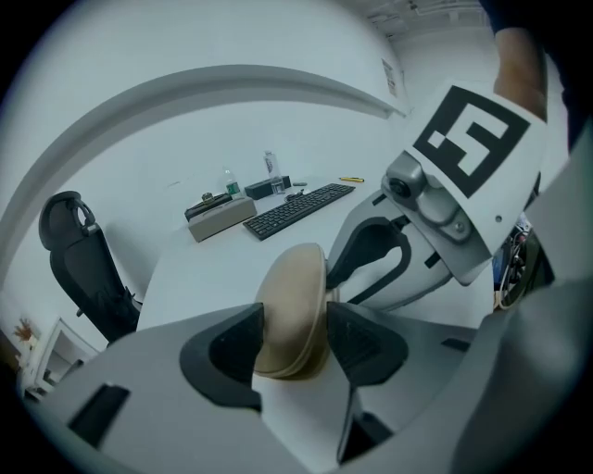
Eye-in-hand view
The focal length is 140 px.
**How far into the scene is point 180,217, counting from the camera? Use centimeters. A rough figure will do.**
It's 63 centimeters away.

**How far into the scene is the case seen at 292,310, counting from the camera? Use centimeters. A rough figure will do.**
It's 10 centimeters away.

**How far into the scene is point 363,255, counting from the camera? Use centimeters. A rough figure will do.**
It's 14 centimeters away.

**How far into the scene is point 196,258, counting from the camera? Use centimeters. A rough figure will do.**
It's 34 centimeters away.

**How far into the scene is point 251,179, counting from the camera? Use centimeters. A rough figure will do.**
It's 81 centimeters away.

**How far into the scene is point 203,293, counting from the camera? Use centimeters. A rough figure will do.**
It's 23 centimeters away.

